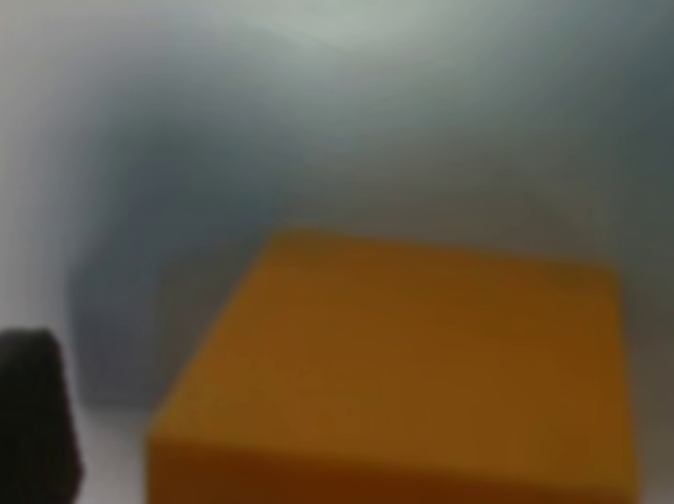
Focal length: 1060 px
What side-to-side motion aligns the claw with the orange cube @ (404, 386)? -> left: 0.010 m
